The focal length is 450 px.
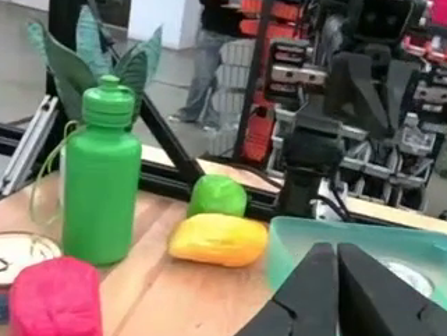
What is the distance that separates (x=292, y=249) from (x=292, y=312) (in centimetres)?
47.1

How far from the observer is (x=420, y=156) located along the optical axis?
213.0 cm

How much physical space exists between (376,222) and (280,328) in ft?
2.217

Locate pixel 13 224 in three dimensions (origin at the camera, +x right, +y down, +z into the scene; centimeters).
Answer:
(-23.8, 6.5, 55.5)

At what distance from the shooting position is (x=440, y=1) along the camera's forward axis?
1943 mm

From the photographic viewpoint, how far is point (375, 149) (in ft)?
7.175

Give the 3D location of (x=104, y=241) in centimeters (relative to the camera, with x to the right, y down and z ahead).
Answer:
(-12.2, 7.8, 49.3)

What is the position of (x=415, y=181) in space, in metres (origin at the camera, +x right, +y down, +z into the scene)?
(0.963, 0.068, 2.144)

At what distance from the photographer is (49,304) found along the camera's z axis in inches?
13.70

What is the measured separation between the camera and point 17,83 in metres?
3.849

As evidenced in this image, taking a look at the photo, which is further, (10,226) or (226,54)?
(226,54)

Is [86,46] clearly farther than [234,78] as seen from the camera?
No

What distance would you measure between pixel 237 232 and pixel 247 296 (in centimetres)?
7.3

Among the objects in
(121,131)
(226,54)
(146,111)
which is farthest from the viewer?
(226,54)

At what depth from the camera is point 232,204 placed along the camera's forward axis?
566mm

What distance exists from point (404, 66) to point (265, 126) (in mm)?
2346

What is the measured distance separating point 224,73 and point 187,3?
2844mm

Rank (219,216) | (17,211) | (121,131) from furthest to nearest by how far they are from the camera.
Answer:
1. (17,211)
2. (219,216)
3. (121,131)

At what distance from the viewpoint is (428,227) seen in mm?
729

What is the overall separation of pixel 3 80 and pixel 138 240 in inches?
147.78

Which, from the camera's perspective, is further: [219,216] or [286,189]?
[286,189]

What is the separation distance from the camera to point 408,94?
1.224ft

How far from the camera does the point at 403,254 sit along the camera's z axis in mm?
553
